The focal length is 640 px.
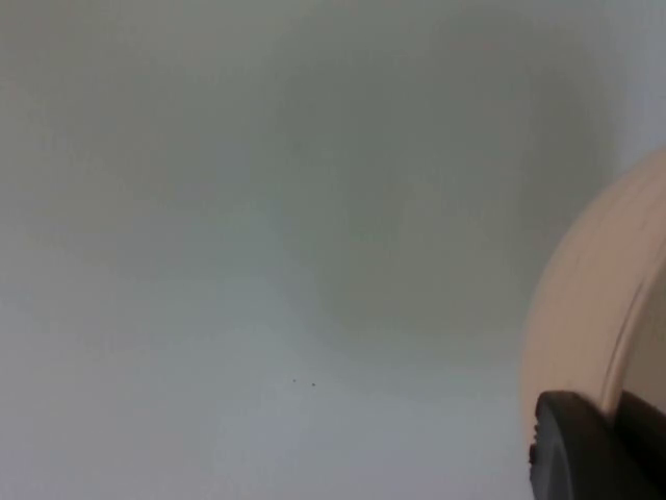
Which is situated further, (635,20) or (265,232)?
(635,20)

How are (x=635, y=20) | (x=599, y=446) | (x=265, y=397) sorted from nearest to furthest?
(x=599, y=446), (x=265, y=397), (x=635, y=20)

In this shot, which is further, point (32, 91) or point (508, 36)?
point (508, 36)

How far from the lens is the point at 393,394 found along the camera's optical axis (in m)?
0.26

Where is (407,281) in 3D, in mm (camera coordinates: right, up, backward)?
(28, -8, -253)

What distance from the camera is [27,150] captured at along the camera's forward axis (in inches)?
8.30

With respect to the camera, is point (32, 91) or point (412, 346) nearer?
point (32, 91)

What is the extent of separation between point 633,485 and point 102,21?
0.669 ft

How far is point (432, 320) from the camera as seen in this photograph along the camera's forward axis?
0.845ft

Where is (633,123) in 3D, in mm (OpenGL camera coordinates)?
(125, 58, -272)

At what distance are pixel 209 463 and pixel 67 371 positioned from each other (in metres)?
0.06

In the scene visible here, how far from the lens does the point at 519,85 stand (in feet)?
0.84

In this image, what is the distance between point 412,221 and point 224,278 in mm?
76

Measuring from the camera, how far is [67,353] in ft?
0.73

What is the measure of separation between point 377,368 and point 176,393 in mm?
77

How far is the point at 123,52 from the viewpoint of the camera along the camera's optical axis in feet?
0.71

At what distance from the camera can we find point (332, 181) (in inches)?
9.45

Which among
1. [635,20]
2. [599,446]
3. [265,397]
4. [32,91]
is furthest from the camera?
[635,20]

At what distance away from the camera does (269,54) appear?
0.750 ft

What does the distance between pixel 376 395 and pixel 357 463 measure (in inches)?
1.11

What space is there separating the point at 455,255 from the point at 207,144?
106mm

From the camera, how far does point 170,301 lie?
0.23m

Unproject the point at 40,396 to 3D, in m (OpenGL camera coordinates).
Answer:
(-0.101, -0.046, -0.220)
